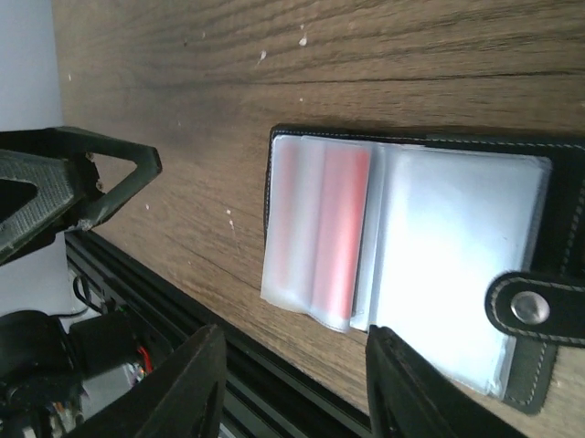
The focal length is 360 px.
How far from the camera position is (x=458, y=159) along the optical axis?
0.136m

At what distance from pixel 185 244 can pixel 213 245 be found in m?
0.046

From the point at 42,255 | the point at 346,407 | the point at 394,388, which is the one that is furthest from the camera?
the point at 42,255

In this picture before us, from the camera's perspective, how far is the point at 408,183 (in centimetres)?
15.3

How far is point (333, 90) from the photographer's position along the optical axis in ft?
0.605

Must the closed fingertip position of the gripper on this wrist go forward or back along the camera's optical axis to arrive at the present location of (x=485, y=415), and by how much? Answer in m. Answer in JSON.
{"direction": "back", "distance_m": 0.042}

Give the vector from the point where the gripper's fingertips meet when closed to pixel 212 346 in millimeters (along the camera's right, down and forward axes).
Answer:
(-19, -6, -16)

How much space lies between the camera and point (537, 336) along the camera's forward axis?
109mm

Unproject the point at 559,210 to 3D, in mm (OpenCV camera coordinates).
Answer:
(91, -3, 120)

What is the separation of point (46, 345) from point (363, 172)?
34.1 cm

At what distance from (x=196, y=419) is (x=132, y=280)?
0.397m

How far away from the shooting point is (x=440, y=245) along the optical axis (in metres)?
0.146

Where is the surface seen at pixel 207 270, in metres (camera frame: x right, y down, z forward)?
(-0.069, 0.043, 0.296)

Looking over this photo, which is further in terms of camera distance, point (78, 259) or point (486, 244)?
point (78, 259)

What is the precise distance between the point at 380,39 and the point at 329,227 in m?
0.090

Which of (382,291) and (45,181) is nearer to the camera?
(45,181)

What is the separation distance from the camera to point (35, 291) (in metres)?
0.609

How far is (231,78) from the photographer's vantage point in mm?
240

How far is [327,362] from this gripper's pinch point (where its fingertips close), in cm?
13.3

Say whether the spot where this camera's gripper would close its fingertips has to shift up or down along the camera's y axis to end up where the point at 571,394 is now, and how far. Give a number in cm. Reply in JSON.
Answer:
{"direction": "down", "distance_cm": 3.0}

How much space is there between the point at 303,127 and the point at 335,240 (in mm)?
70

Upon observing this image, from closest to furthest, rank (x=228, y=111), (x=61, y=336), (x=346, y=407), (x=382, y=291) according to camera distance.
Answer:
(x=382, y=291) < (x=346, y=407) < (x=228, y=111) < (x=61, y=336)

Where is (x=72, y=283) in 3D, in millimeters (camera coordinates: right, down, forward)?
(-372, 110, 602)

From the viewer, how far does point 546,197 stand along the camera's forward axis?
0.121 metres

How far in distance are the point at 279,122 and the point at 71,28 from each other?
39.9cm

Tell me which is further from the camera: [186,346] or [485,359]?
[485,359]

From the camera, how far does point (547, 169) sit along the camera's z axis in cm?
11.7
